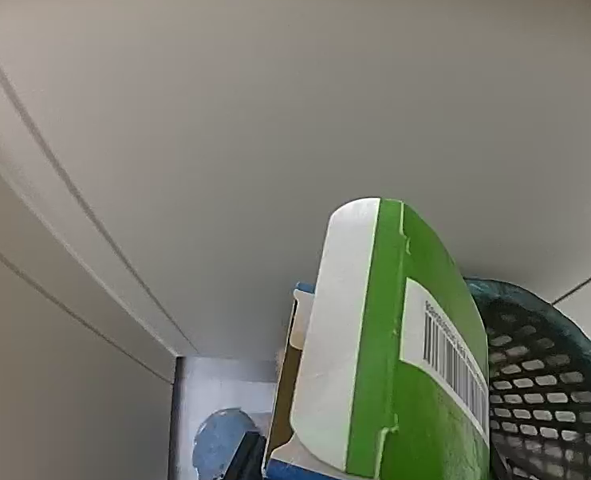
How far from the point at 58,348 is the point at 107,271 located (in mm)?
85

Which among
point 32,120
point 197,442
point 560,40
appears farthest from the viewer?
point 197,442

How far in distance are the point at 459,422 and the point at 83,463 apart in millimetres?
422

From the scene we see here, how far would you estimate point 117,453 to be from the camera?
1.577 ft

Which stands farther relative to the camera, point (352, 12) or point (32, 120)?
point (32, 120)

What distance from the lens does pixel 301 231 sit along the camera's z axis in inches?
13.04

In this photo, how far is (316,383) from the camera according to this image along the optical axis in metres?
0.069

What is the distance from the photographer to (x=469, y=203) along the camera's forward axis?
27.8 centimetres

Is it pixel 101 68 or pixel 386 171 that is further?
pixel 386 171

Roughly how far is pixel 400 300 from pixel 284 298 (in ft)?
1.292

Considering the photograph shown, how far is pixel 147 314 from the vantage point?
0.535 m

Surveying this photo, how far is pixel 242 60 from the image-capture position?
0.192 metres

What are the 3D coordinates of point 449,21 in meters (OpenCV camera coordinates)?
(0.053, -0.083, 0.162)

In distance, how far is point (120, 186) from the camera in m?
0.287

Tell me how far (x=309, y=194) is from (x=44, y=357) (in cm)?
23.4

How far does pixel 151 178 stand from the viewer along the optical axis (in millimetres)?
278

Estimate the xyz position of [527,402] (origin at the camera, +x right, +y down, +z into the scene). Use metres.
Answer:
(0.216, 0.147, 0.403)

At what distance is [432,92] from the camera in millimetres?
199

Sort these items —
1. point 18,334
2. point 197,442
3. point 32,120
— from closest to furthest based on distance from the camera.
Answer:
1. point 32,120
2. point 18,334
3. point 197,442

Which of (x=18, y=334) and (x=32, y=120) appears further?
(x=18, y=334)

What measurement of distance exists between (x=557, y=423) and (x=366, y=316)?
1.312ft

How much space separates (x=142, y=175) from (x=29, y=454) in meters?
0.216

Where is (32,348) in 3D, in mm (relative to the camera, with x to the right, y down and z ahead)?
(-194, 69, 316)
